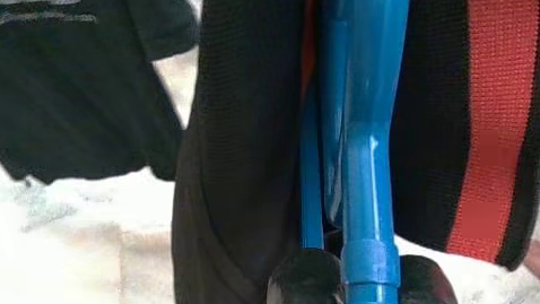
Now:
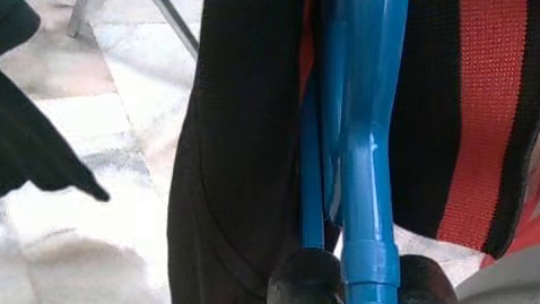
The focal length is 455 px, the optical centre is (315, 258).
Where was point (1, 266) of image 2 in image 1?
[100, 244]
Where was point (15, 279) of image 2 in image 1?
[108, 259]
